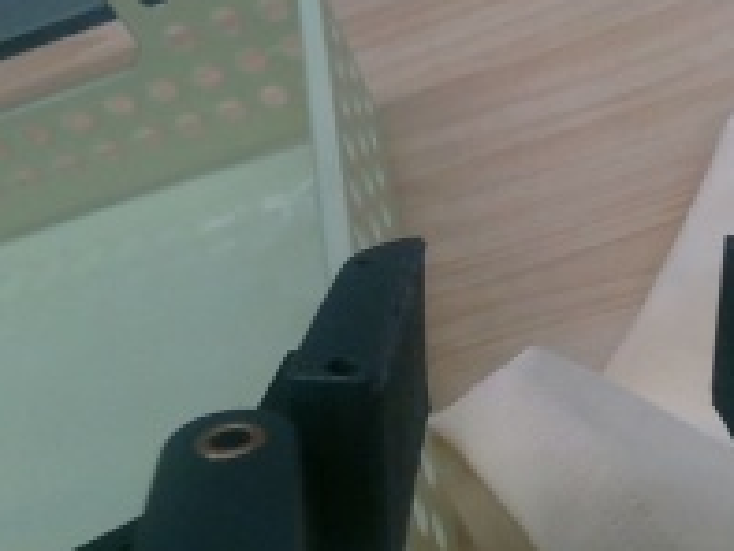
### Could you estimate how far point (467, 199) is from the camera (centimetres)? Answer in JSON.
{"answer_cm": 25.0}

### how about point (68, 336), is it farther than 70 cm from the camera
Answer in JSON.
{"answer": false}

### In terms of distance from the camera, by what margin does point (251, 139) exceed point (139, 9) (centimetres)? Answer in JSON.
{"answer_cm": 4.1}

### Determine whether point (594, 322) is positioned at a distance of less than 40 cm from the camera. Answer in JSON.
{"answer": true}

### Estimate the camera's range to point (296, 94). (in centimetres) Answer in JSON.
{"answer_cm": 26.9}

### What depth would a depth sensor at the camera report for point (203, 344) (centimetres)? Answer in JSON.
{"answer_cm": 25.7}

